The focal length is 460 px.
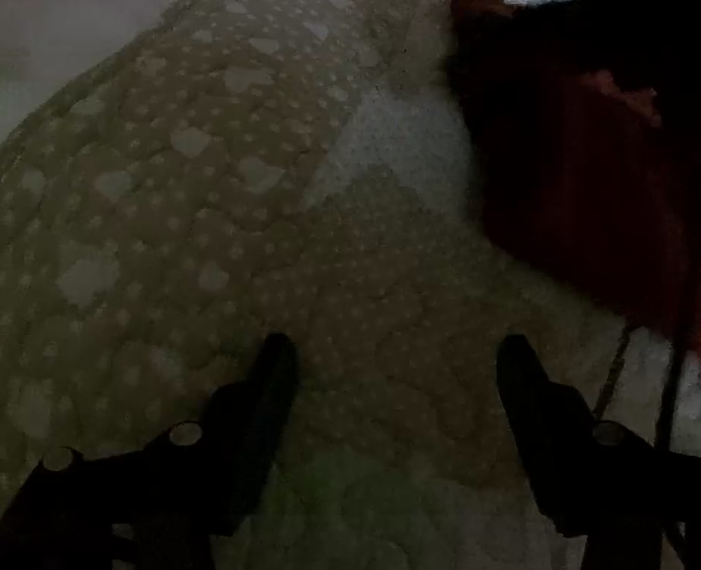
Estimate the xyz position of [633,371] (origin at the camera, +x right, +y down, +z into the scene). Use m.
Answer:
(0.120, 0.041, 0.168)

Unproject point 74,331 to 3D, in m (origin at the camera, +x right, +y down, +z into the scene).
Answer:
(-0.068, 0.014, 0.099)

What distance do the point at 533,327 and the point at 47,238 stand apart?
16.0cm

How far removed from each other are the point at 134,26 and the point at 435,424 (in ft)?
0.593

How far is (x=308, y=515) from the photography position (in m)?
0.107

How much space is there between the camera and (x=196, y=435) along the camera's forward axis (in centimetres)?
8.3

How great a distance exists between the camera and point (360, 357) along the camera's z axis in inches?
5.16

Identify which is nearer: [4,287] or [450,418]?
[4,287]

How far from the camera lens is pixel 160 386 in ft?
0.341

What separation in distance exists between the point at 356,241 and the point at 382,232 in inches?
0.42

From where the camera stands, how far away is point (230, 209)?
0.132 meters

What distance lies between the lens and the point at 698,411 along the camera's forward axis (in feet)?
0.575

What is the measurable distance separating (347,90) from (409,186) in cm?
5.0

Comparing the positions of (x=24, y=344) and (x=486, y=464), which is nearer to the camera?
(x=24, y=344)

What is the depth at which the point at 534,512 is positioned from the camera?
129 mm

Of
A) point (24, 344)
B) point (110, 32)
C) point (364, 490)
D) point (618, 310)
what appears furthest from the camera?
point (618, 310)

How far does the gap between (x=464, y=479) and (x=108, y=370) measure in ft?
0.336

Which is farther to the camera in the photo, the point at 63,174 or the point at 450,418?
the point at 450,418

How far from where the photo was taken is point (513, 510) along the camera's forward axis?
127 millimetres

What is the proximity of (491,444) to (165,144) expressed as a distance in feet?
0.454

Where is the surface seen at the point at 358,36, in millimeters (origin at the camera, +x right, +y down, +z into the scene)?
(2, -120, 199)

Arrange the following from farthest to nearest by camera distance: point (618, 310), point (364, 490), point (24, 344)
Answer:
point (618, 310) → point (364, 490) → point (24, 344)

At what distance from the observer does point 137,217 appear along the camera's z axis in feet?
0.384
